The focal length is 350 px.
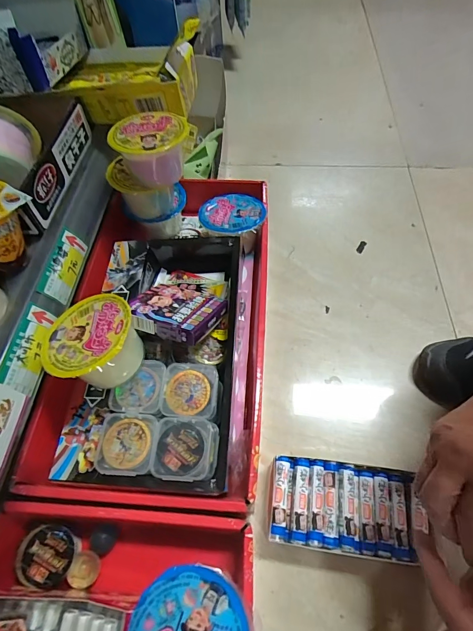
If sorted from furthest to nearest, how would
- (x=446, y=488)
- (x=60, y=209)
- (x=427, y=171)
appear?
(x=427, y=171) > (x=60, y=209) > (x=446, y=488)

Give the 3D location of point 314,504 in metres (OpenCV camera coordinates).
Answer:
(0.080, 0.195, 0.361)

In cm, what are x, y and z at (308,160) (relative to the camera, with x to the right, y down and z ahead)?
(15.3, -33.0, 74.3)

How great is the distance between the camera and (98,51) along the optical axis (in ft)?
1.680

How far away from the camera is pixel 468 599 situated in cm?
25.2

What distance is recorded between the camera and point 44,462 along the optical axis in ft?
1.145

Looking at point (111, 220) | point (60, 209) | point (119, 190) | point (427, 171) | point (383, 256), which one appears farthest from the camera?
point (427, 171)

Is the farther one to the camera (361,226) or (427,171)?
(427,171)

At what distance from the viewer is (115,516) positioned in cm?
31.2

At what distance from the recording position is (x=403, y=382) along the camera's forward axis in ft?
1.558

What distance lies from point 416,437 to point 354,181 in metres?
0.486

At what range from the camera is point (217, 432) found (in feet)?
1.172

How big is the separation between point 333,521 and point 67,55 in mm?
633

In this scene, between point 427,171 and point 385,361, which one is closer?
point 385,361

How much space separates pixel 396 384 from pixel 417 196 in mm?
395

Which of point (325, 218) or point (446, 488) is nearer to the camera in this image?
point (446, 488)

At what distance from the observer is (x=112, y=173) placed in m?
0.470

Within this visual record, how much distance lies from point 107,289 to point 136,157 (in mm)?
161

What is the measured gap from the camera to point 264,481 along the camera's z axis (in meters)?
0.412

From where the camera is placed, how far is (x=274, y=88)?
117.5 cm

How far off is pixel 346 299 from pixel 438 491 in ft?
1.061

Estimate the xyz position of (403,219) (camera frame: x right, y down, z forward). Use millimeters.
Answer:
(300, -173, 629)

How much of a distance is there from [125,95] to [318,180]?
0.397 meters
